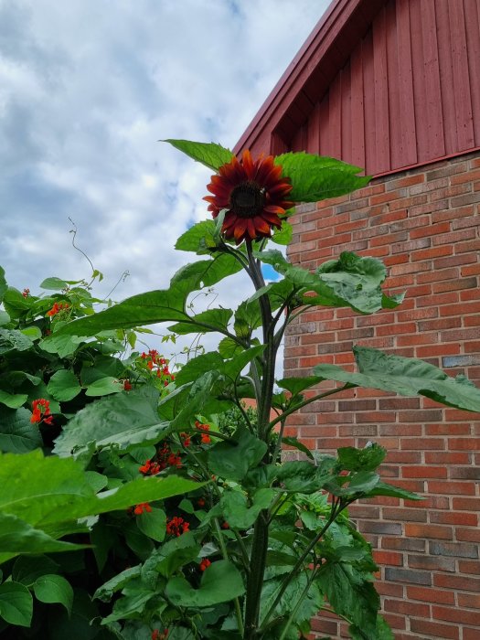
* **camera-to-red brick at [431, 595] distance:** 2.94 metres
